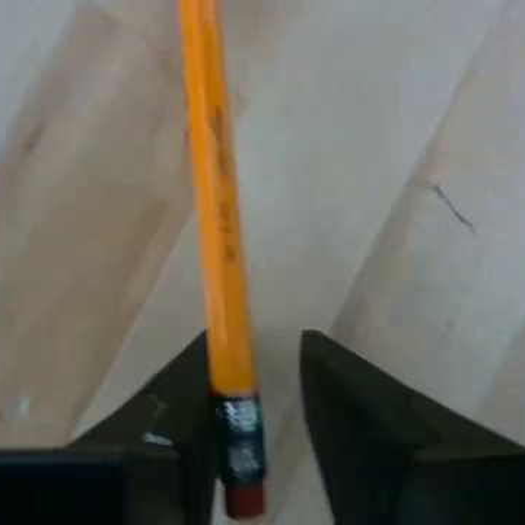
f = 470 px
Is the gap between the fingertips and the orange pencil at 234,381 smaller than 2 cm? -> No.
